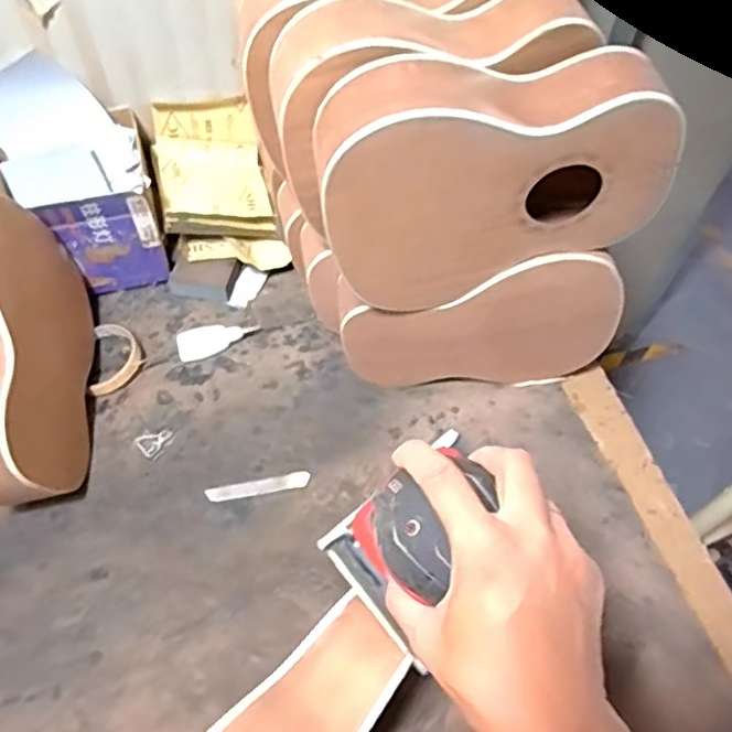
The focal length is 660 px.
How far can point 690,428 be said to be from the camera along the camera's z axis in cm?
162.0

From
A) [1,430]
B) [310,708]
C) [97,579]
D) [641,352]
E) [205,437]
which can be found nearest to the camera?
[310,708]

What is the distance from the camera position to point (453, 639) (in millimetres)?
305

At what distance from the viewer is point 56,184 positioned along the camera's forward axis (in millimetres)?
764

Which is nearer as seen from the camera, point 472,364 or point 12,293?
point 12,293

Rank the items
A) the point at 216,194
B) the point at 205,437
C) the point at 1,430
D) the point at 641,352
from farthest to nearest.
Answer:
1. the point at 641,352
2. the point at 216,194
3. the point at 205,437
4. the point at 1,430

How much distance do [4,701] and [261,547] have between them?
0.799 feet

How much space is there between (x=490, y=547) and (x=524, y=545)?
0.055 feet

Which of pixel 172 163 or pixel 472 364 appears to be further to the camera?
pixel 172 163

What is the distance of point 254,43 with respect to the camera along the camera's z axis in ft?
1.712

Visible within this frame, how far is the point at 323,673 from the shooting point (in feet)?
1.427

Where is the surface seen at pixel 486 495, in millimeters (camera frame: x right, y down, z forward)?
(64, 68, 347)

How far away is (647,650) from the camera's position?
57.5 cm

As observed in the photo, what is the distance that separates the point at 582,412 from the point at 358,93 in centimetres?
43.4

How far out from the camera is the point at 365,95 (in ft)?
1.462

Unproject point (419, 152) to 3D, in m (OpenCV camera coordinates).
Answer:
(0.037, -0.147, 0.453)

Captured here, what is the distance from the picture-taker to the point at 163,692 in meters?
0.565

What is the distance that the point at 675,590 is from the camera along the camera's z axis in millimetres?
607

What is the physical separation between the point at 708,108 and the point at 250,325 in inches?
31.44

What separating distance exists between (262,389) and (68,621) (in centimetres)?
28.5

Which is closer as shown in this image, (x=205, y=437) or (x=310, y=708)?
(x=310, y=708)

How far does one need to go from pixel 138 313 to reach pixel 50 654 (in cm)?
37.1

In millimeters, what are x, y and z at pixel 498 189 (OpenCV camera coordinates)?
(98, -130, 484)
